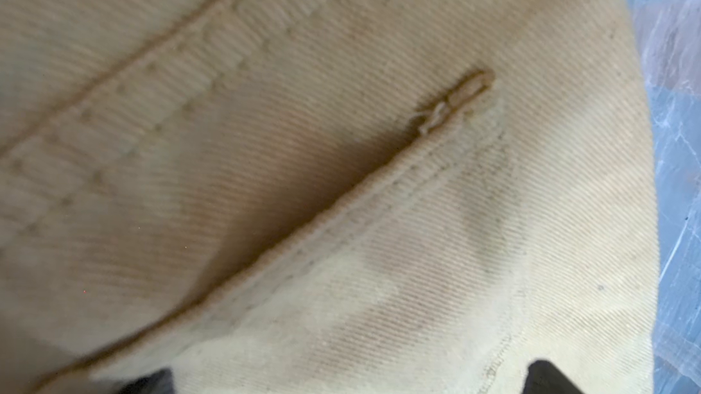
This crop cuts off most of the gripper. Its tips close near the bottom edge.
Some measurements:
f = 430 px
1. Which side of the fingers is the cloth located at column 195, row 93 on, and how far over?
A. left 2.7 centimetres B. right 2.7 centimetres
A
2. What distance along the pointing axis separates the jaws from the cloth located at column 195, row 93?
0.8 centimetres
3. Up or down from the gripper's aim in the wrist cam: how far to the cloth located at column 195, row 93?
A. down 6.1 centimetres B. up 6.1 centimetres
B
